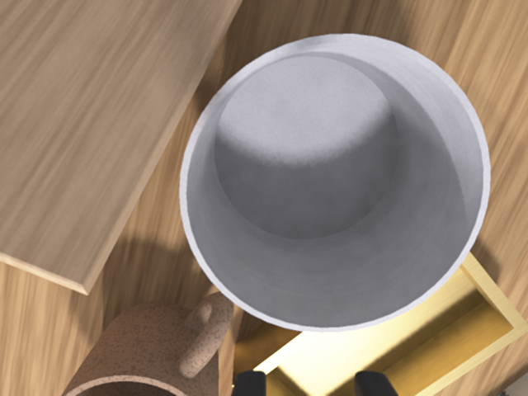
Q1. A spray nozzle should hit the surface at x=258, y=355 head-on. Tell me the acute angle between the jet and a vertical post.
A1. 90°

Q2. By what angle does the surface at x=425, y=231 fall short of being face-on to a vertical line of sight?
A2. 88°

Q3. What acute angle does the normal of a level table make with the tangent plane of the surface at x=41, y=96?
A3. 50°

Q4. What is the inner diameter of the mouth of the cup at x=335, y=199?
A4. 93 mm

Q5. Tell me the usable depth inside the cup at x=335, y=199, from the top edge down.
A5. 73 mm

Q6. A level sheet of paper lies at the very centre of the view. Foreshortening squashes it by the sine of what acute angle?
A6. 73°

